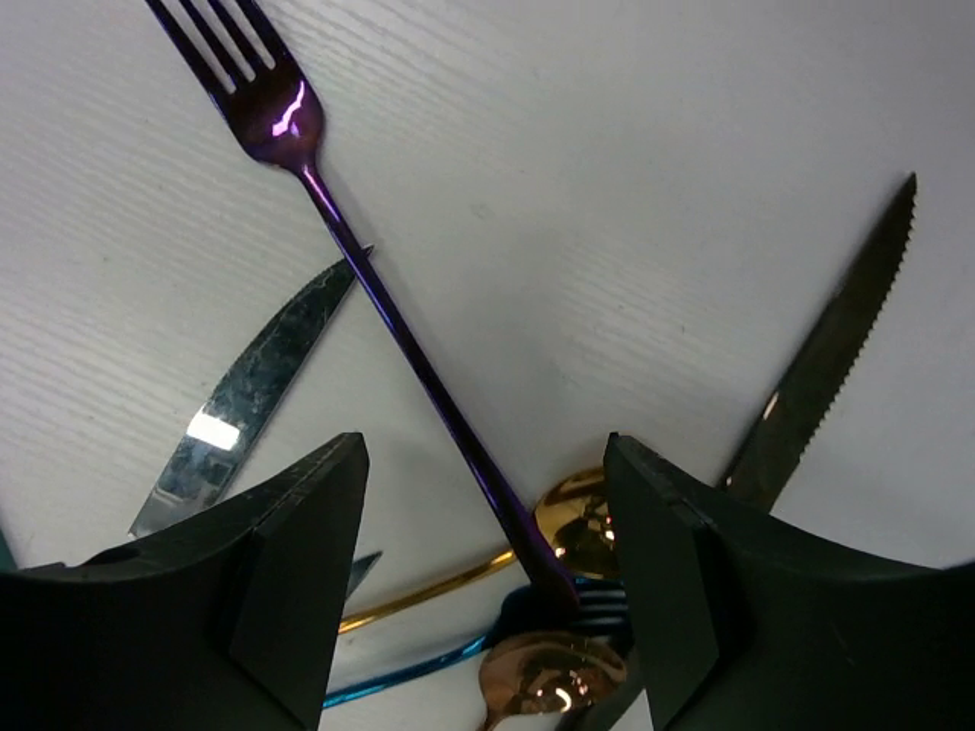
In camera coordinates, the blue handle at (396, 678) has a depth of 0.195 m.
In camera coordinates, the gold spoon at (572, 510) has a depth of 0.178 m.
In camera coordinates, the knife at (838, 335) has a depth of 0.173 m.
In camera coordinates, the purple fork at (381, 297) has a depth of 0.163 m.
Centering the tool tip on the knife at (838, 335) calls for a sideways translation of 0.103 m to the right.
